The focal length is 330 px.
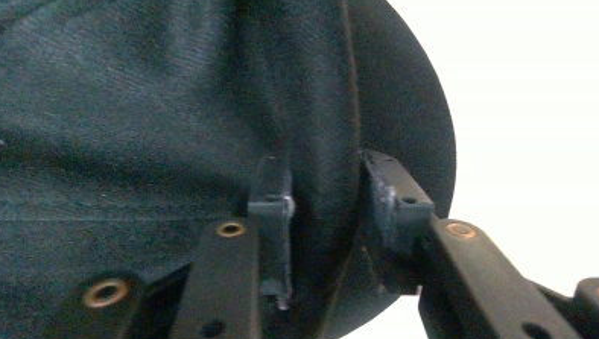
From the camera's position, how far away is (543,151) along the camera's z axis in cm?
18.4

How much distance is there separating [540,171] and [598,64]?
62mm

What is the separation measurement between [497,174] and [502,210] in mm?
21

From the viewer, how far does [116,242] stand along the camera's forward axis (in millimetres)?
142

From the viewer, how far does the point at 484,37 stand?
0.17 metres

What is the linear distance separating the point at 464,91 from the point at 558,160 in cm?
6.8

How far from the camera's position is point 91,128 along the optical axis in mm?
129

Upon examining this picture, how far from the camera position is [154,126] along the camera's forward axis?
0.421ft

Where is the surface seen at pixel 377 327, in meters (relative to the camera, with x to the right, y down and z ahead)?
(0.045, 0.091, 0.192)

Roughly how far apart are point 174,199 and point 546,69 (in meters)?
0.20

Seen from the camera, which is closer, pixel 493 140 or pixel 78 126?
pixel 78 126

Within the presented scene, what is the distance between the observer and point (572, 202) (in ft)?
0.62

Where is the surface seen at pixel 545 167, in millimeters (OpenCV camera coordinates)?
(136, -1, 185)

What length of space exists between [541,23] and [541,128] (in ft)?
0.18

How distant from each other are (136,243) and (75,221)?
1.06 inches

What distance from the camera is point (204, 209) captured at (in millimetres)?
142

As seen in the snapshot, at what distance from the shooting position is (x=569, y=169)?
0.19 m

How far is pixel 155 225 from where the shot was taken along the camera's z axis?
14.2cm

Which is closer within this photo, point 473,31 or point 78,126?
point 78,126

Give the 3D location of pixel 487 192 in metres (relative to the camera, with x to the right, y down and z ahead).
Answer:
(0.104, 0.013, 0.185)
